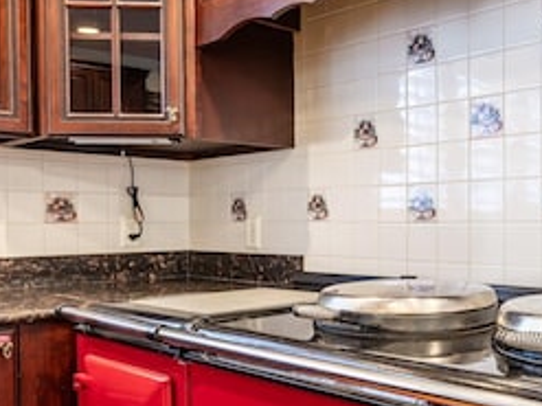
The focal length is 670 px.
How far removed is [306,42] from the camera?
2.19 m

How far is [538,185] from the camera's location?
1504 millimetres

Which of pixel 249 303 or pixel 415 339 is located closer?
pixel 415 339

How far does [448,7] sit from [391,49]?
0.22 metres

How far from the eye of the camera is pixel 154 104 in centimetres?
203

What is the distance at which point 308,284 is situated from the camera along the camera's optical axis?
6.82 feet

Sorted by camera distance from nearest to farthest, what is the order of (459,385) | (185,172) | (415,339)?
(459,385), (415,339), (185,172)

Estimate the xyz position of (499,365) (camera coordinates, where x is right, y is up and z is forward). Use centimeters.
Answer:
(32, -23, 89)

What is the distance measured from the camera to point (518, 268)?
1546mm

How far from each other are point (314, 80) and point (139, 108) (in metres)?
0.53

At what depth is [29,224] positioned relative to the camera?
2419 mm

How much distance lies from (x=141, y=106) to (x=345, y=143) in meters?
0.58

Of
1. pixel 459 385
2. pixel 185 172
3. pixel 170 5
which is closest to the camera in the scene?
pixel 459 385

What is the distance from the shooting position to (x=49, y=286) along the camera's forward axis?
235 cm

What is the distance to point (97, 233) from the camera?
253 cm

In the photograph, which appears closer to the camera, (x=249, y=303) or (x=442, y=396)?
(x=442, y=396)

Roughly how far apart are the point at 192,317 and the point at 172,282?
3.51 feet

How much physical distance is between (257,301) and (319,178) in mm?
538

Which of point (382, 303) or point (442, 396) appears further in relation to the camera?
point (382, 303)

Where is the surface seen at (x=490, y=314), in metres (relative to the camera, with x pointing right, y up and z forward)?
(0.40, -0.20, 1.16)

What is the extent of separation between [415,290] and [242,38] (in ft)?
3.78

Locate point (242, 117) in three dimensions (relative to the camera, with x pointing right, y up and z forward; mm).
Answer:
(-70, 254, 2100)

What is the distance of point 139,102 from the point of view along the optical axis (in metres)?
2.03
